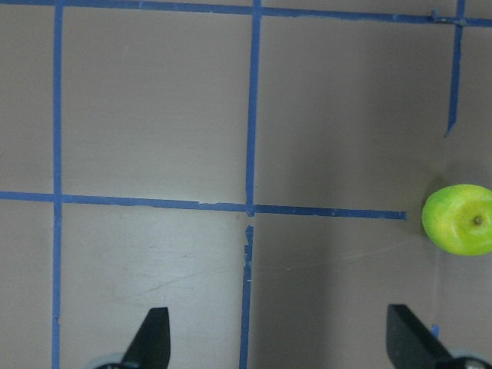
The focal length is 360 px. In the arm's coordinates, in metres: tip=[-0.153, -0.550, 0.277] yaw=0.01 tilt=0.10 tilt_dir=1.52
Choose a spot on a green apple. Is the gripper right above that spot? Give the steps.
Green apple: pixel (457, 211)
Where the gripper would land: (258, 228)
Gap right in the picture ≈ 0.214 m
Gap up in the picture ≈ 0.021 m
Picture right, in the arm's axes = (cos(yaw), sin(yaw)) = (cos(0.01), sin(0.01)) = (1.000, 0.010)
Picture up, in the arm's axes = (-sin(yaw), cos(yaw)) = (-0.010, 1.000)
Move = gap right · picture right + gap up · picture up = 0.214 · (1.000, 0.010) + 0.021 · (-0.010, 1.000) = (0.214, 0.023) m
New position = tip + move = (-0.153, -0.550) + (0.214, 0.023) = (0.061, -0.527) m
Distance to move = √(0.214² + 0.023²) = 0.215 m
Lined up (within 0.02 m)? 0.215 ≥ 0.02, so no
